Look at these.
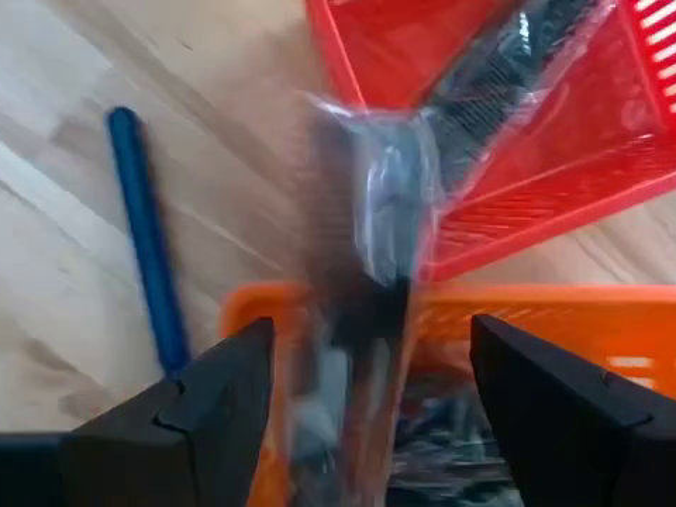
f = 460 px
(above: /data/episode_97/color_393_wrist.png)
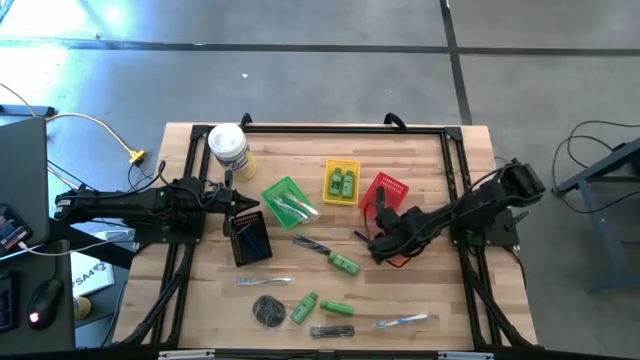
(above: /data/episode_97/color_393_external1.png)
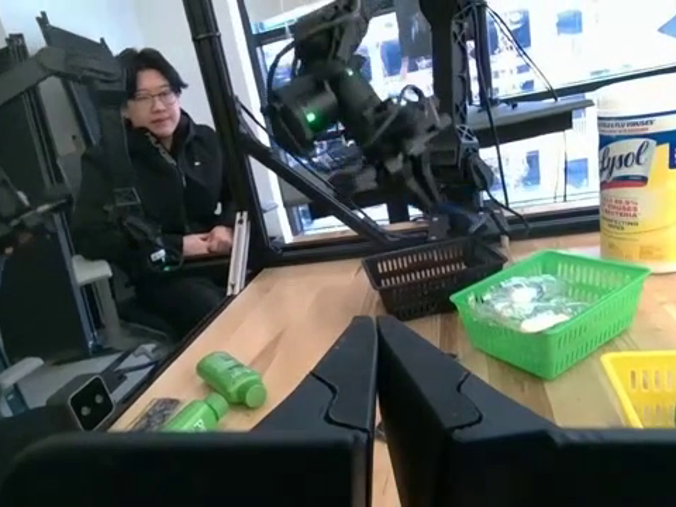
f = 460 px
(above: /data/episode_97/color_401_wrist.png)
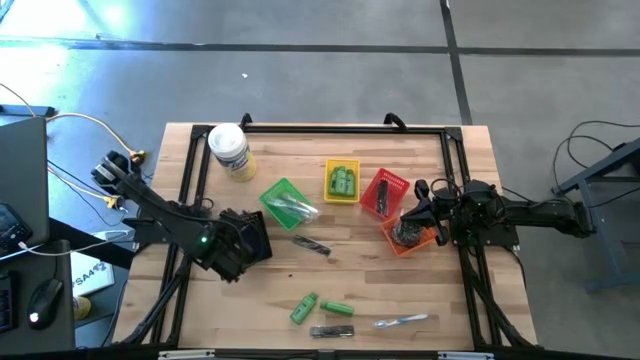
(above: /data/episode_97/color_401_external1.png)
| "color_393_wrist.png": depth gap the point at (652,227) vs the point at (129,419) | 13 cm |
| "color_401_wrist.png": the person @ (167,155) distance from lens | 148 cm |
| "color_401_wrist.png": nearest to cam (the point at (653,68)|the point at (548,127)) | the point at (548,127) |
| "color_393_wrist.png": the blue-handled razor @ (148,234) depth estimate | 15 cm |
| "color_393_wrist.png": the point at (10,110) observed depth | 15 cm |
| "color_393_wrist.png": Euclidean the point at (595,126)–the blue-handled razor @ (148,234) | 17 cm |
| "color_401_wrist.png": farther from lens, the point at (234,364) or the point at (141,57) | the point at (141,57) |
